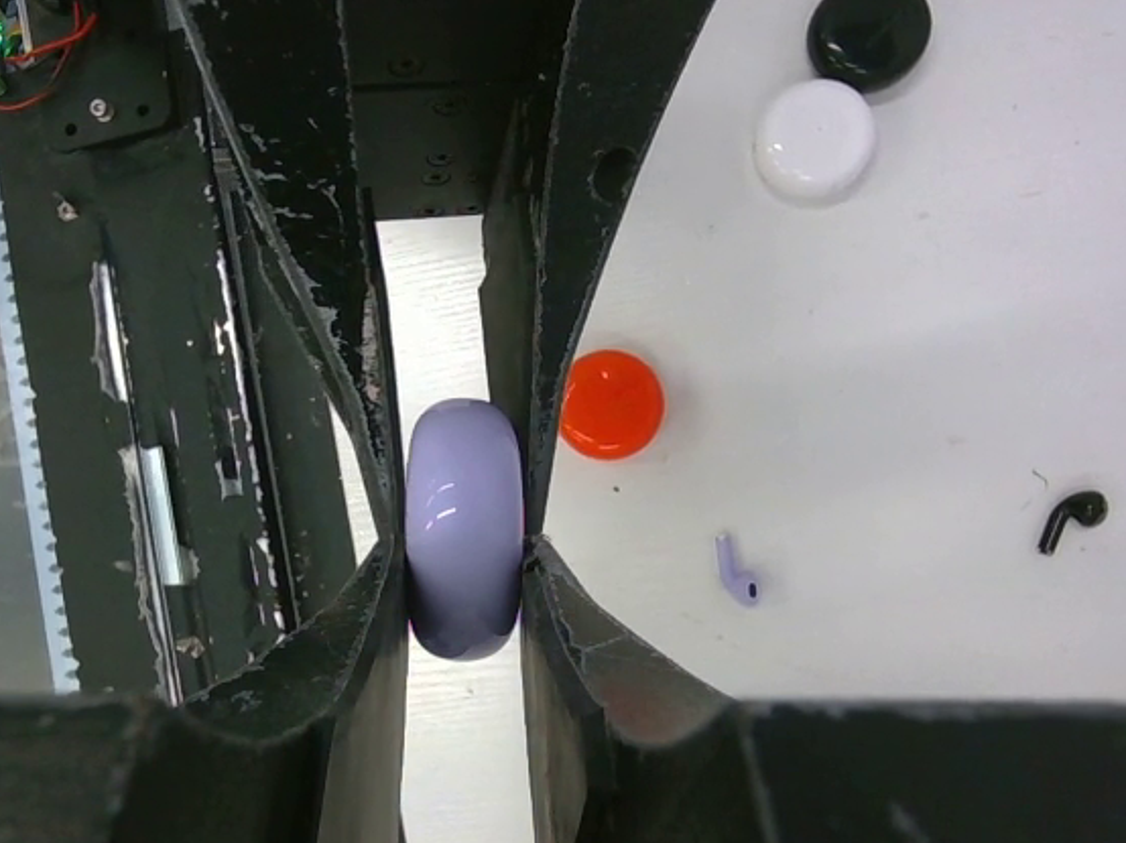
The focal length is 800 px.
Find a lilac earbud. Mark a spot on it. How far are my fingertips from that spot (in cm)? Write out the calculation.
Where the fingertips would meet: at (467, 555), depth ~ 14.9 cm
Lilac earbud: at (736, 579), depth ~ 34.8 cm
Ahead = object depth - fingertip depth = 34.8 - 14.9 = 19.9 cm
Right of the fingertips ~ 11.6 cm
Down from the fingertips ~ 3.3 cm
Distance = sqrt(ahead**2 + right**2 + down**2) = sqrt(19.9**2 + 11.6**2 + 3.3**2) = 23.3 cm
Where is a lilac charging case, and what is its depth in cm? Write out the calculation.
Position in the image: (466, 472)
Opposite edges: (464, 401), (464, 659)
Size in the image = 659 - 401 = 258 px
True size ~ 4.6 cm
Depth = focal length * true size / size in the image = 800 * 4.6 / 258 = 14.3 cm
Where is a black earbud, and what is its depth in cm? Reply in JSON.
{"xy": [1084, 504], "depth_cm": 32.6}
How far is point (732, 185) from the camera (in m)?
0.356
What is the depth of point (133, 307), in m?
0.398
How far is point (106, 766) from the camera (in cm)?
3.3
